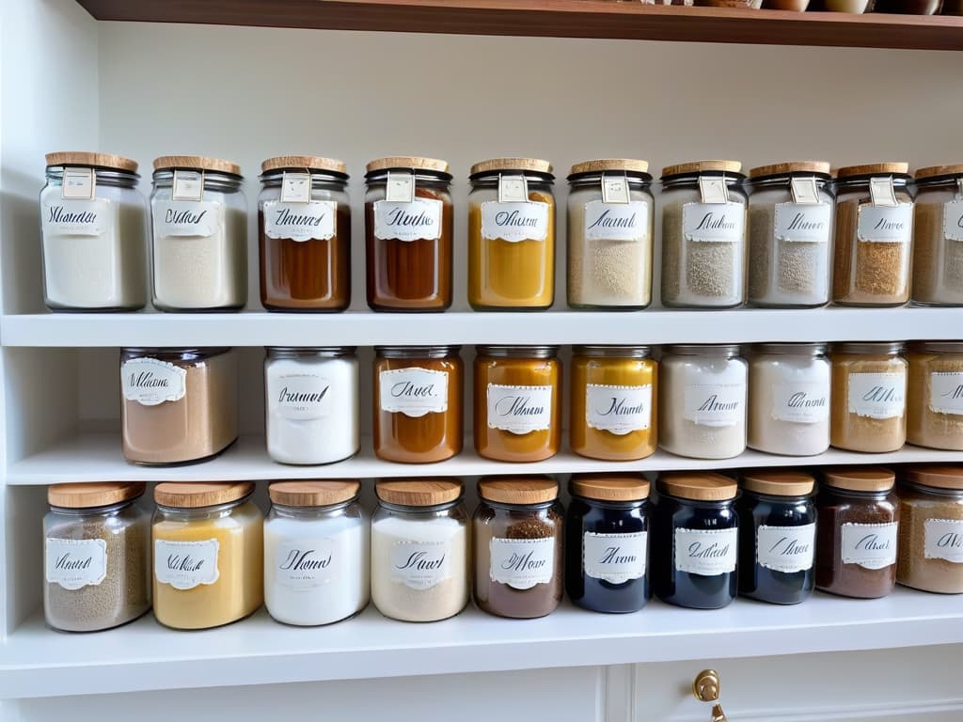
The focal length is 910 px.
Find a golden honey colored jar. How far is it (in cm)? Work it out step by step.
Pixel: (612, 402)
Edge pixels: (611, 346), (614, 460)
Size in the image = √((614 − 611)² + (460 − 346)²) = 114 px
Real size ≈ 11.6 cm
Distance from the camera = focal length × real size / size in the image = 910 × 11.6 / 114 = 92.6 cm
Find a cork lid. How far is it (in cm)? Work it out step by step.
Pixel: (200, 493)
Edge pixels: (154, 495), (253, 490)
Size in the image = √((253 − 154)² + (495 − 490)²) = 99 px
Real size ≈ 9.6 cm
Distance from the camera = focal length × real size / size in the image = 910 × 9.6 / 99 = 88.2 cm
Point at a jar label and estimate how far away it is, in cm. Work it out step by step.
Pixel: (299, 219)
Edge pixels: (264, 219), (333, 219)
Size in the image = 333 − 264 = 69 px
Real size ≈ 6.7 cm
Distance from the camera = focal length × real size / size in the image = 910 × 6.7 / 69 = 88.4 cm
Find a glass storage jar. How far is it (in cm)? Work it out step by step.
Pixel: (92, 233)
Edge pixels: (86, 154), (101, 310)
Size in the image = √((101 − 86)² + (310 − 154)²) = 157 px
Real size ≈ 15.0 cm
Distance from the camera = focal length × real size / size in the image = 910 × 15.0 / 157 = 86.9 cm
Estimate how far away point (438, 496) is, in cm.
89.0
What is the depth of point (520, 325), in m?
0.884
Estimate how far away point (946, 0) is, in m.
0.975
